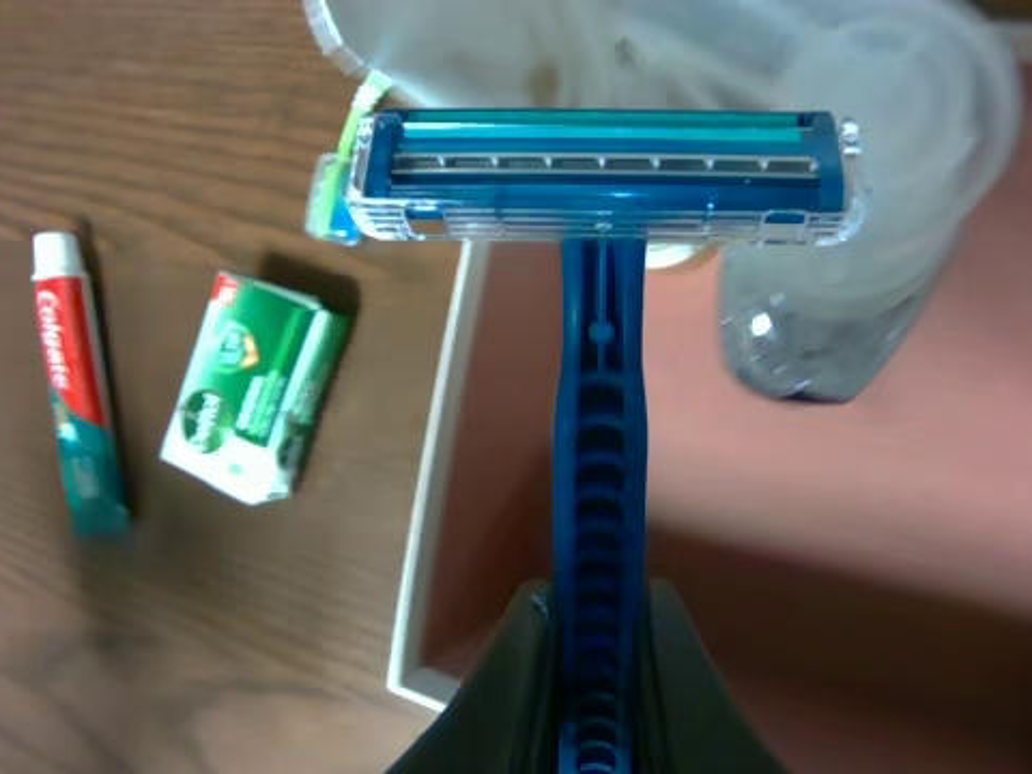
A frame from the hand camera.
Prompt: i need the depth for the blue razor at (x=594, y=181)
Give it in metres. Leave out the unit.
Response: 0.061

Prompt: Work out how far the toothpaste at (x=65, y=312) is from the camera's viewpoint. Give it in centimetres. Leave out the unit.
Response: 32.7

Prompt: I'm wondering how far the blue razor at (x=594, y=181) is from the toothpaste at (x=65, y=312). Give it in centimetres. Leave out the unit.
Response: 36.5

